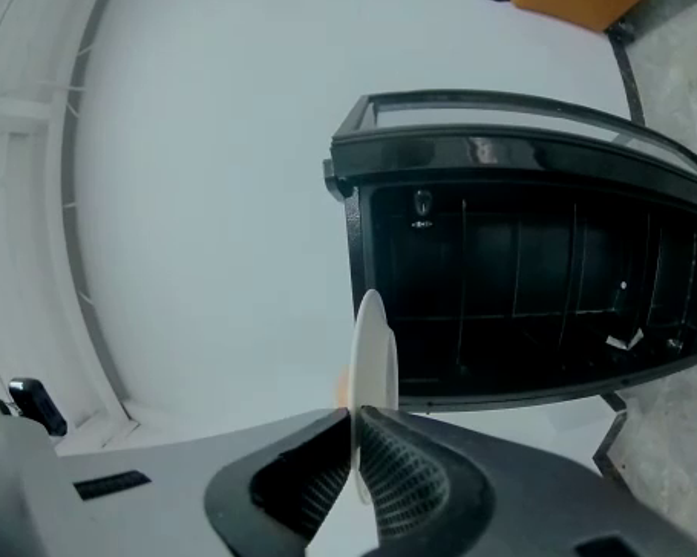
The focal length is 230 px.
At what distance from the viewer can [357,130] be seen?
24.2cm

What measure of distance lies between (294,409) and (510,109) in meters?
1.206

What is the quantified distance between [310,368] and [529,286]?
0.747m

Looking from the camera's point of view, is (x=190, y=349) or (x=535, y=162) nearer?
(x=535, y=162)

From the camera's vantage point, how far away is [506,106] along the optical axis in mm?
431

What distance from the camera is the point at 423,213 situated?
348mm

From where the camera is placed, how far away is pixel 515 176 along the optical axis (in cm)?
25.2

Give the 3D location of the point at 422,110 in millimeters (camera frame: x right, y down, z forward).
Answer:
(173, -405, 476)

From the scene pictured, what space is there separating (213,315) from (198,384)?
1.375 ft

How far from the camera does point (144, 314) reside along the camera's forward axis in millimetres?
930

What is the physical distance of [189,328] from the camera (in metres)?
0.876

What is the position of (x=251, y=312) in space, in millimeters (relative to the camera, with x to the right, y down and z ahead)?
(-348, 122, 793)

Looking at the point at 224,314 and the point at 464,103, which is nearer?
the point at 464,103

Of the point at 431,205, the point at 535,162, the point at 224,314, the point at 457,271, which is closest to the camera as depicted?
the point at 535,162

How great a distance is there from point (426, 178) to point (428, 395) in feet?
1.100

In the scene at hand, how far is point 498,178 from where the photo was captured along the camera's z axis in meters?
0.260

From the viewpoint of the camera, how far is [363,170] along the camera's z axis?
0.855 ft

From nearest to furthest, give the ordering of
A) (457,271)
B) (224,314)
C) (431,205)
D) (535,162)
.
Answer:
1. (535,162)
2. (431,205)
3. (457,271)
4. (224,314)

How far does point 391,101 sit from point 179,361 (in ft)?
4.289

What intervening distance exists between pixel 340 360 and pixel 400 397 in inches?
16.87

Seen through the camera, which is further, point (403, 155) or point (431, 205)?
point (431, 205)

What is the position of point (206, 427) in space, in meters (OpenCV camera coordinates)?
(-0.767, 0.788, 0.985)

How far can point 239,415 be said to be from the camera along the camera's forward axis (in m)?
0.911
